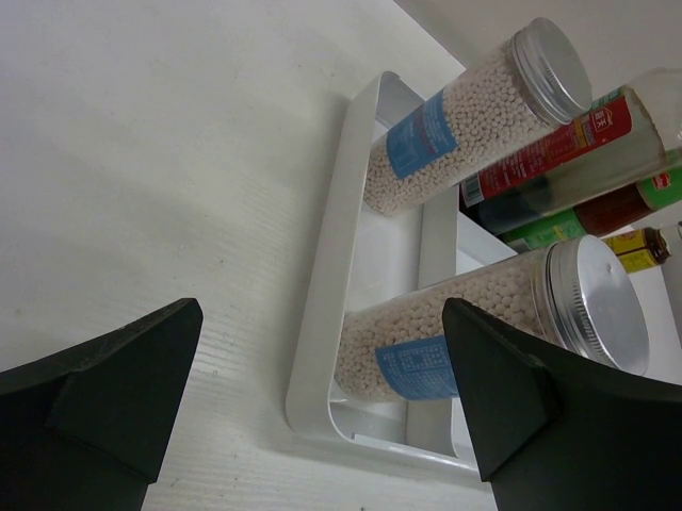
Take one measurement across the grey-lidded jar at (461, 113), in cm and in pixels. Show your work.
True size ~ 5.5 cm
Opposite edges: (443, 88), (496, 160)
Apparent size = sqrt((496 - 443)**2 + (160 - 88)**2) = 89 px
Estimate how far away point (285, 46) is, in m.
0.323
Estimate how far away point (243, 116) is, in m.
0.276
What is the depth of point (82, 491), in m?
0.085
